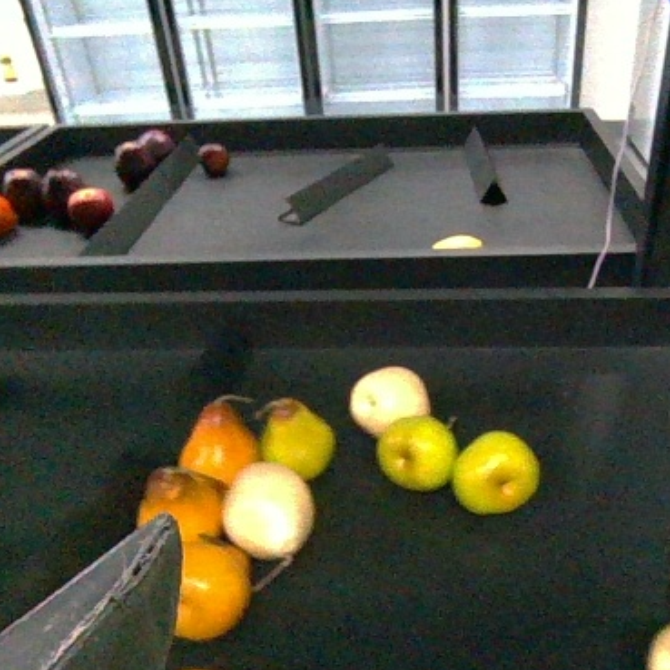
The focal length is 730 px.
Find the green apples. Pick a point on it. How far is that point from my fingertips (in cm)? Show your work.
Where the fingertips would meet: pixel (474, 545), depth ~ 10.0 cm
Green apples: pixel (418, 453), depth ~ 67.2 cm
Forward = object depth - fingertip depth = 67.2 - 10.0 = 57.2 cm
Right of the fingertips ~ -0.7 cm
Down from the fingertips ~ 4.2 cm
Straight-line distance = sqrt(forward**2 + right**2 + down**2) = sqrt(57.2**2 + (-0.7)**2 + 4.2**2) = 57.4 cm
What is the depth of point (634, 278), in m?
0.921
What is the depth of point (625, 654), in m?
0.531
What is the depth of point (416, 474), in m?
0.673
